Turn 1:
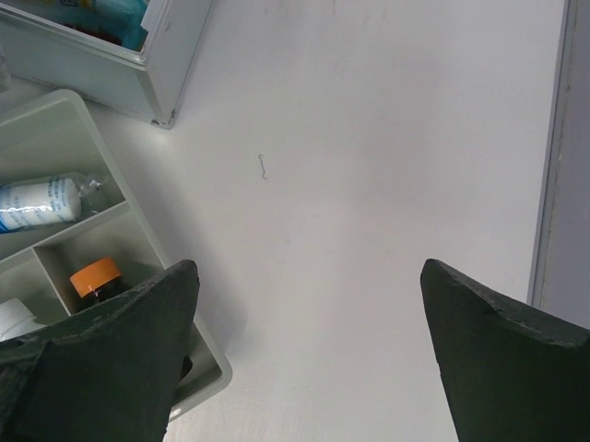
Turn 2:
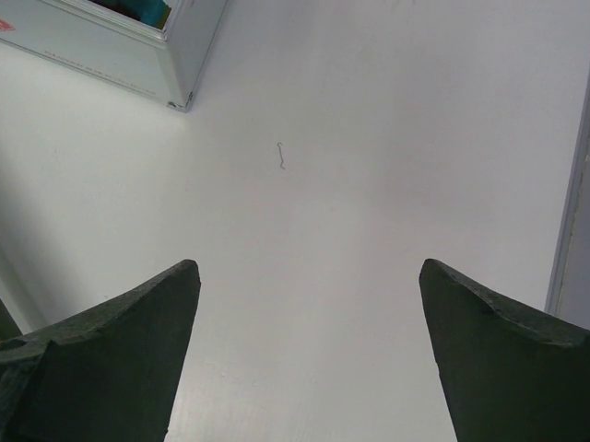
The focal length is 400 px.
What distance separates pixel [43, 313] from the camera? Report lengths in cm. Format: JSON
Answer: {"answer_cm": 28.3}
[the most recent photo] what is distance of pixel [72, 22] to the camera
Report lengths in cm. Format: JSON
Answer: {"answer_cm": 20.5}
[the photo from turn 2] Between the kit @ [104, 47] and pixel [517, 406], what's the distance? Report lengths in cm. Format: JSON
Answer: {"answer_cm": 25.2}
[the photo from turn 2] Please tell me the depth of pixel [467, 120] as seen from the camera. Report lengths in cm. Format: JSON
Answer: {"answer_cm": 35.3}
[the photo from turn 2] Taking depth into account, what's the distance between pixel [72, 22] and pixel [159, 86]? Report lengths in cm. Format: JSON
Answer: {"answer_cm": 6.3}
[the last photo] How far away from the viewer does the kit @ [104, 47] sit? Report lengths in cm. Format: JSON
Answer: {"answer_cm": 22.6}
